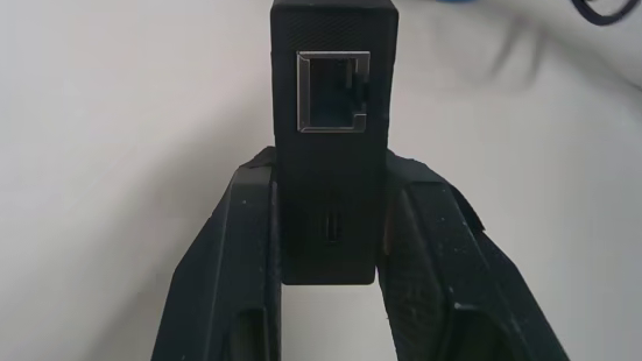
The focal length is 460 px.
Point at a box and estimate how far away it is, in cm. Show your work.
Pixel: (333, 118)
Endpoints: (274, 122), (388, 122)
Span in pixels = 388 - 274 = 114 px
Real span: about 2.0 cm
Depth = focal length * real span / span in pixels = 460 * 2.0 / 114 = 8.1 cm
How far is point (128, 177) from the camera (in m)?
0.14
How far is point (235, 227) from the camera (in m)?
0.07
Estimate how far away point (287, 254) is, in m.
0.09
